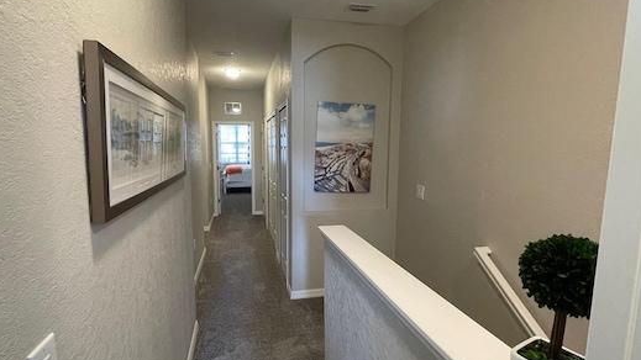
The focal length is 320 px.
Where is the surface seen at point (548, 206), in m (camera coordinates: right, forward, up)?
(1.20, 1.74, -0.14)

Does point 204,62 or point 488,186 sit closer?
point 488,186

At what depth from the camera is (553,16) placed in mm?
1721

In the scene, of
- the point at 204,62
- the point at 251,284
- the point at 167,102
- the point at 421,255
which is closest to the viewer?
the point at 167,102

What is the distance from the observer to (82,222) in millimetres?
730

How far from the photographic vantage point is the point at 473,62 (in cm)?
228

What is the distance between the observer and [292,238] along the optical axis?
318 cm

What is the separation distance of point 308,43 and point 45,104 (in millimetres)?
2662

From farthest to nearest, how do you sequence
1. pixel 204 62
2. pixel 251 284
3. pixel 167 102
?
pixel 204 62 → pixel 251 284 → pixel 167 102

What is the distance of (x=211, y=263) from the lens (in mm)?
4033

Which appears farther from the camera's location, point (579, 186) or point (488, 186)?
point (488, 186)

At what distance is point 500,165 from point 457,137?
1.52 ft

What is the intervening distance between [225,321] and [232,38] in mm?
2874

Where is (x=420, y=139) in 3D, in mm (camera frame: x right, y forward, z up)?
(888, 2921, 356)

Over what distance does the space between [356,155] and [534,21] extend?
5.68 ft

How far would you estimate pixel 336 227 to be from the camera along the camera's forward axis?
2012mm

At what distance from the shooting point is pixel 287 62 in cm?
322

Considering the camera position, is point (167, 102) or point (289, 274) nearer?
point (167, 102)

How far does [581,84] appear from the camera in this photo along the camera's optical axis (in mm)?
1582

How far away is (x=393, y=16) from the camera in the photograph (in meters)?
2.94

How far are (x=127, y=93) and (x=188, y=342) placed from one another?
71.8 inches

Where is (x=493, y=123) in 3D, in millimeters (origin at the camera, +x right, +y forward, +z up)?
(1108, 2121, 360)

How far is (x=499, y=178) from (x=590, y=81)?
700 millimetres
